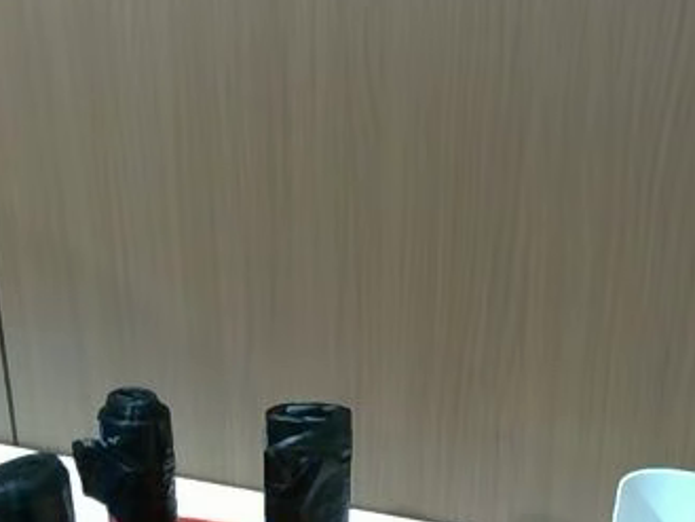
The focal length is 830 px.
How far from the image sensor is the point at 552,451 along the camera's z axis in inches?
23.24

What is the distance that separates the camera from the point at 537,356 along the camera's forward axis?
57.7 centimetres

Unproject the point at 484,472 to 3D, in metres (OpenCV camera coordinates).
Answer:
(0.102, 0.158, 0.611)

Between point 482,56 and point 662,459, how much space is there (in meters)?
0.301

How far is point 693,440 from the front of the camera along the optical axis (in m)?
0.557

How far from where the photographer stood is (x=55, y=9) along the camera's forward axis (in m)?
0.627

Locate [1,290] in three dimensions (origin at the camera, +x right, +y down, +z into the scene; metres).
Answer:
(-0.295, 0.026, 0.708)

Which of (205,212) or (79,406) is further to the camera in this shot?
(79,406)

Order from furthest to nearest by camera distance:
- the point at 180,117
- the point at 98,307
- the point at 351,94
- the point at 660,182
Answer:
the point at 98,307, the point at 180,117, the point at 351,94, the point at 660,182

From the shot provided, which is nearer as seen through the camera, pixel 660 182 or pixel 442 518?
pixel 660 182

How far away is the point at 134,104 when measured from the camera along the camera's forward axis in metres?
0.627

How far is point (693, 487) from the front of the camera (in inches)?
18.36

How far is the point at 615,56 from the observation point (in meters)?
0.515

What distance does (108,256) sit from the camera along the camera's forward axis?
0.666 m

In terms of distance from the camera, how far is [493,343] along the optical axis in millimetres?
584

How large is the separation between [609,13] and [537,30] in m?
0.043

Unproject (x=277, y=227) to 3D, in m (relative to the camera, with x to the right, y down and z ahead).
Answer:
(-0.051, -0.024, 0.614)

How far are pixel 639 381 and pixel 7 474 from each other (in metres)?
0.400

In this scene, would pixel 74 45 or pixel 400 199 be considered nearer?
pixel 400 199

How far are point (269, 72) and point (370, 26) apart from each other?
79 mm

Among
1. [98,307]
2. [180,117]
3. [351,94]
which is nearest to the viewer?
[351,94]

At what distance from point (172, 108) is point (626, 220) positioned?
32.9cm

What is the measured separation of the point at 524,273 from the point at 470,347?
6.8 centimetres
